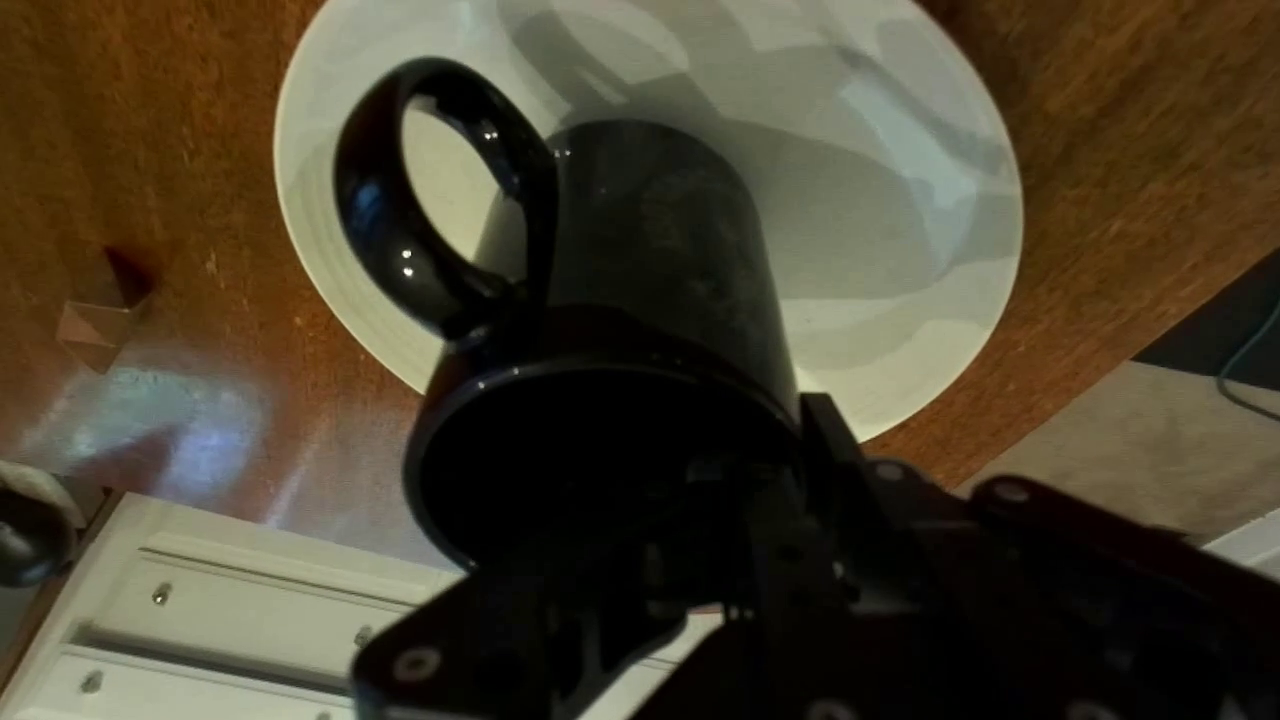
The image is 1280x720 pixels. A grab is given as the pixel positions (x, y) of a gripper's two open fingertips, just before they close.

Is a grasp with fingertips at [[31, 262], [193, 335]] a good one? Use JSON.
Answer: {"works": true}

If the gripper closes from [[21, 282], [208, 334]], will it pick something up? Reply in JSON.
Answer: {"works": true}

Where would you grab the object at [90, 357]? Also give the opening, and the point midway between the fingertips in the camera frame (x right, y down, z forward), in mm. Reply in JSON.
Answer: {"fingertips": [[55, 280], [166, 334]], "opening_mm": 45, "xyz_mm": [-231, -24, 318]}

